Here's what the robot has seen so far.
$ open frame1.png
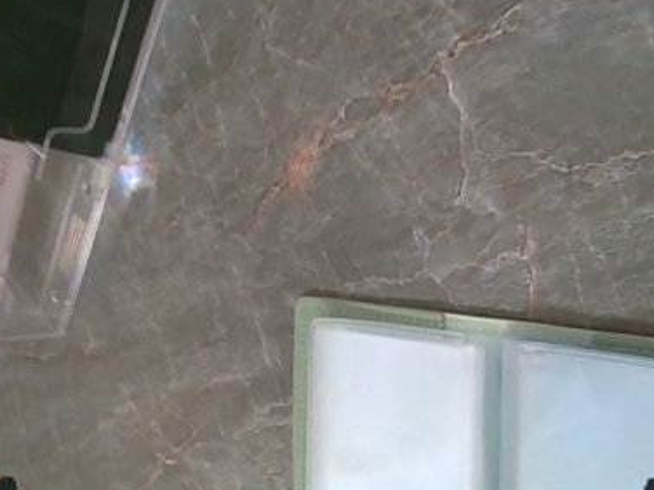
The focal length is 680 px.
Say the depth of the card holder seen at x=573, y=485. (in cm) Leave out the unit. 17.8
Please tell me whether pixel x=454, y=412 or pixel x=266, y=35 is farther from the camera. pixel x=266, y=35
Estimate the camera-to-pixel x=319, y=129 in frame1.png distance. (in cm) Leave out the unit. 22.9
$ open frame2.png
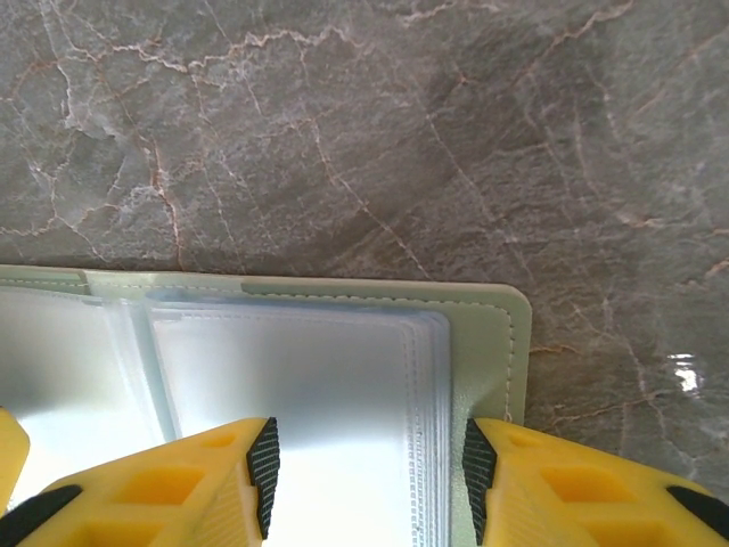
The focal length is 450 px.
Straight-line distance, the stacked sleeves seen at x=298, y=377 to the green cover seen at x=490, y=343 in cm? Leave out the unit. 4.2
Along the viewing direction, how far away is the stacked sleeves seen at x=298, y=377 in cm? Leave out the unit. 9.8
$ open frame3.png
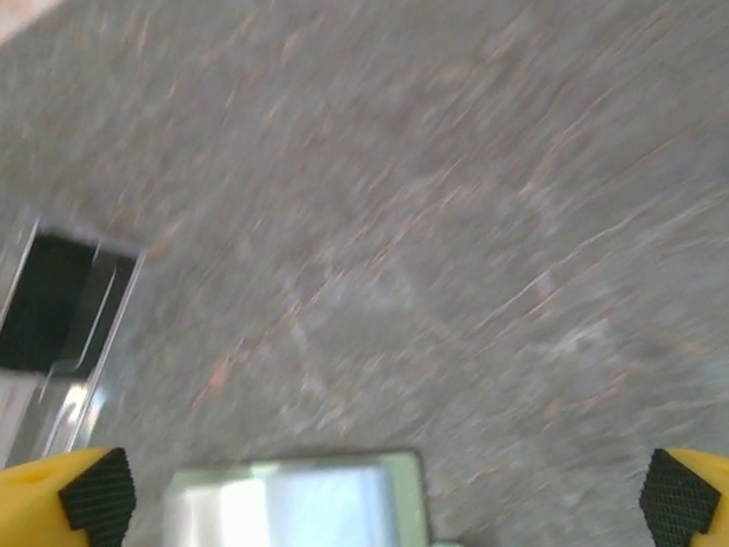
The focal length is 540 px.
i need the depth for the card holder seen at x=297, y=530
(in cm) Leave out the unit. 28.1
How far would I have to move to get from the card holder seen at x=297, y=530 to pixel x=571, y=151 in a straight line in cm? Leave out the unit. 23.4
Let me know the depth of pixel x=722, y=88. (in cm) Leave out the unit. 22.4
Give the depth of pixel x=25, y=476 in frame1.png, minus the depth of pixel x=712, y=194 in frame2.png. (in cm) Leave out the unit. 30.9
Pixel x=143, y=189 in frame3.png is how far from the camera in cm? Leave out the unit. 38.0
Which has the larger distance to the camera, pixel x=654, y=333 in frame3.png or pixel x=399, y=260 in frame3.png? pixel x=399, y=260 in frame3.png
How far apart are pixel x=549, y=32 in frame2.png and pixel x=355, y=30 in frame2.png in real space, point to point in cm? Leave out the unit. 3.1
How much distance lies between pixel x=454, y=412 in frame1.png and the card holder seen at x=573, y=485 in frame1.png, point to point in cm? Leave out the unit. 3.7
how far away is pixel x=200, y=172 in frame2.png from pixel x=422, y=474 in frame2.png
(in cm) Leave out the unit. 8.1
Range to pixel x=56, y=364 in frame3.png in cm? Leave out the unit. 35.6
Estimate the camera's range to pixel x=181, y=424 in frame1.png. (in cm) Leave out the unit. 28.7
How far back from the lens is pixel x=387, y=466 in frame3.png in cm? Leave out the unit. 26.8
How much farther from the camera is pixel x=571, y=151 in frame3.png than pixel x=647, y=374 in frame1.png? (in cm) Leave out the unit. 8.5
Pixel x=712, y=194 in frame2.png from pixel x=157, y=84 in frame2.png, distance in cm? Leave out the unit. 10.1
